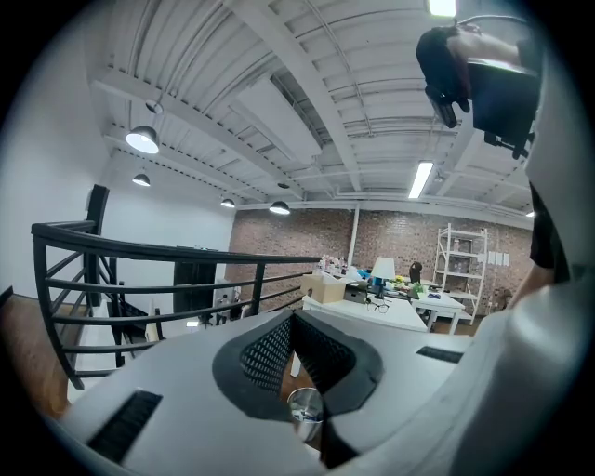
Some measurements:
### Point 276,203 and point 290,247: which is further from the camera?
1. point 276,203
2. point 290,247
2

### Compute the norm of the vector from point 290,247 to point 220,208.
1. 2.32 m
2. 3.69 m
2

### What's the camera depth reading for point 279,195?
1. 2.52 m
2. 5.49 m
3. 12.00 m
4. 26.20 m
2

### i need the depth for point 220,208
1. 5.74 m
2. 11.44 m
3. 8.11 m
4. 4.07 m
1

### Which one's nearer, point 202,242 or point 242,197?
1. point 242,197
2. point 202,242
2

### How far away from the viewer does point 318,204 sit?
1. 1.45 m
2. 0.82 m
3. 2.54 m
4. 4.46 m
4

### how far apart point 318,204 and point 276,203
1. 0.96 m
2. 0.58 m
3. 2.65 m
4. 1.59 m
4

